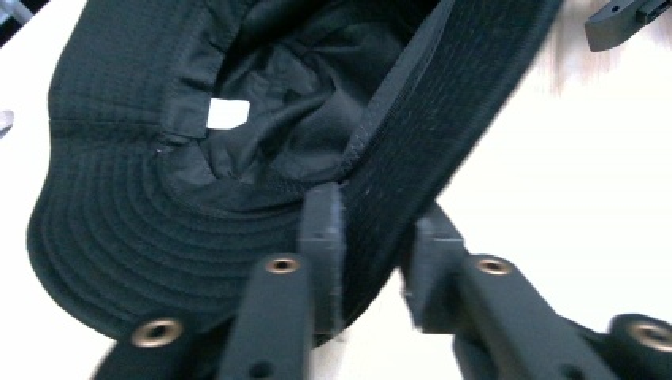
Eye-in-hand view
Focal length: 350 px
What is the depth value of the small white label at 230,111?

9.5 in

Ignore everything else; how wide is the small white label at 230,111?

1.1 in

